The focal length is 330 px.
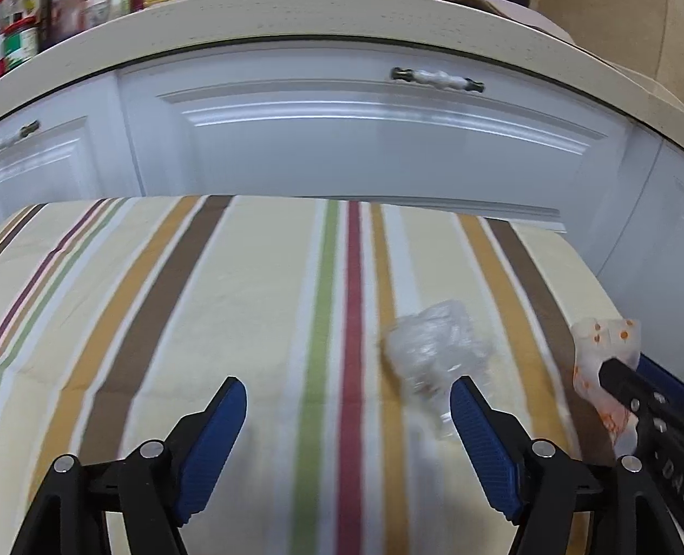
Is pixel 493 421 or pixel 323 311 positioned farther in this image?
pixel 323 311

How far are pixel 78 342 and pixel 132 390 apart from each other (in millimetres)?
71

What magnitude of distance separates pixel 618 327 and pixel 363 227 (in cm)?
21.4

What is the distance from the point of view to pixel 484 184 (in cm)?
46.2

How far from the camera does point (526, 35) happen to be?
0.934 feet

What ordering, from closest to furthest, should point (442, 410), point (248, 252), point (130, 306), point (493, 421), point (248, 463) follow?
point (493, 421) < point (248, 463) < point (442, 410) < point (130, 306) < point (248, 252)

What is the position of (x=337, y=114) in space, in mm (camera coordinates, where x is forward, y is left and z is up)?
(377, 6, 201)

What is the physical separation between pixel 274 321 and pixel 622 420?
0.217 meters

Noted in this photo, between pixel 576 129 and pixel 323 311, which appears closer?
pixel 323 311

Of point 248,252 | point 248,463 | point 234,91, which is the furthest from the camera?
point 234,91

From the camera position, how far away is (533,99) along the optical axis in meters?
0.363

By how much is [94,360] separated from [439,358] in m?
0.211

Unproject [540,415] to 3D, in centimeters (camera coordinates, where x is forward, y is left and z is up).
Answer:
(15.8, -11.6, -8.0)

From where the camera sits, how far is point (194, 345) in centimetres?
18.8

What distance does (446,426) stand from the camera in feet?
0.513

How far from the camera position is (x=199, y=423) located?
0.272ft

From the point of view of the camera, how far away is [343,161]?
42.0 centimetres

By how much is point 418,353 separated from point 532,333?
11.0 centimetres

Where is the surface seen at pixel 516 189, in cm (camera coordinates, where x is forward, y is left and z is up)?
(47.2, -27.8, 14.5)

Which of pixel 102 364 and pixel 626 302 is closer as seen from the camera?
pixel 102 364

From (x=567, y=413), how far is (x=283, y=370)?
0.175m

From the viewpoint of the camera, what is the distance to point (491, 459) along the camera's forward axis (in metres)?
0.072

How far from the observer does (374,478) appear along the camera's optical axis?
0.445ft
